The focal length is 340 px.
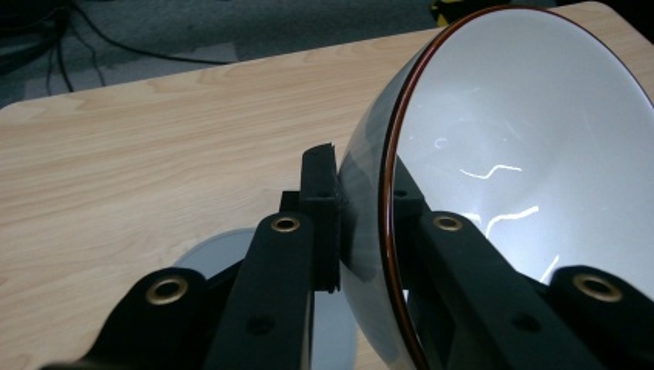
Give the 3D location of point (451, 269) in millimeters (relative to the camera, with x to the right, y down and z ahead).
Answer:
(23, 16, 63)

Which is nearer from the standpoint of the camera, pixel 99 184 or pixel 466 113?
pixel 466 113

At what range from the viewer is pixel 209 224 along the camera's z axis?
0.292 meters

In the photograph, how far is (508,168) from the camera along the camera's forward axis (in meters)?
0.166

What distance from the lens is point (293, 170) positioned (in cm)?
32.5

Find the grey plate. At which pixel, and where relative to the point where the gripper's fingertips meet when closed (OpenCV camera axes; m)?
[224,250], offset (-0.091, 0.059, 0.173)

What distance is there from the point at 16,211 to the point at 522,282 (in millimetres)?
372

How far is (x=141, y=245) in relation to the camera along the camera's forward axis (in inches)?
10.94

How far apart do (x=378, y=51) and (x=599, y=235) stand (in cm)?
32.7

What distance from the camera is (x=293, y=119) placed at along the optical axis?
35.4cm

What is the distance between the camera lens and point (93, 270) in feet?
0.869

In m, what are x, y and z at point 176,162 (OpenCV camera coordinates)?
(-0.143, -0.022, 0.317)

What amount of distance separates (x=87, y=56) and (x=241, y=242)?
132.5 cm

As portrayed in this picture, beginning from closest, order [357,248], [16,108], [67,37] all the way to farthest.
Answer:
[357,248], [16,108], [67,37]

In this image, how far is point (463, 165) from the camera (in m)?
0.163

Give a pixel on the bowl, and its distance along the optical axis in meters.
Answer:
[523,154], 0.165 meters

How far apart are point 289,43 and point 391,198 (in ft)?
4.518

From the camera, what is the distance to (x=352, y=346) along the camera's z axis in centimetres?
25.1

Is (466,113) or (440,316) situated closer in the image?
(440,316)
